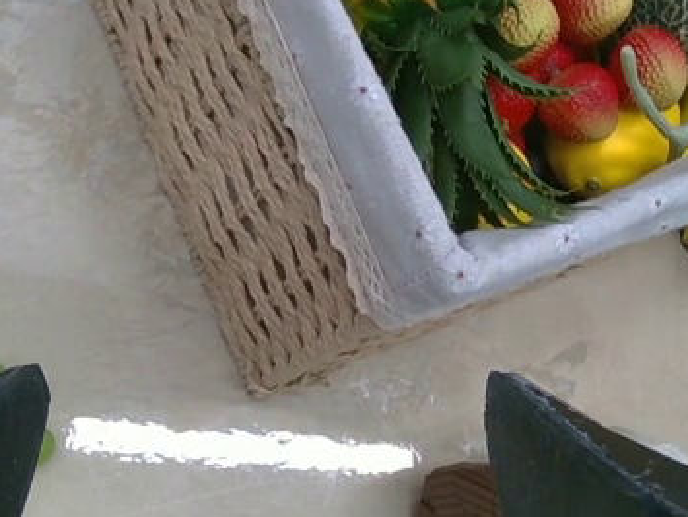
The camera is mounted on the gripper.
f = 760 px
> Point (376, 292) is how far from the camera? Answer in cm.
approx. 24.9 centimeters
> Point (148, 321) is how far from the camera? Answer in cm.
approx. 36.3 centimeters
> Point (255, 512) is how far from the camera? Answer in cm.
approx. 35.6 centimeters
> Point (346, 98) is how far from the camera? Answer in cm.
approx. 23.4 centimeters
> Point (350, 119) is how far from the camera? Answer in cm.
approx. 23.4 centimeters
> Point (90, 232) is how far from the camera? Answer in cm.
approx. 36.4 centimeters
